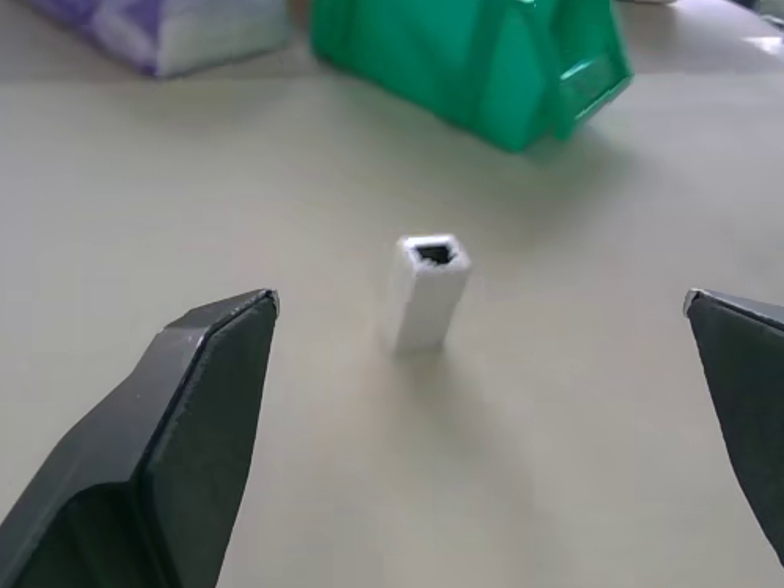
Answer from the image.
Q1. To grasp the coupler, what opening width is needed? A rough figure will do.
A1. 2 centimeters

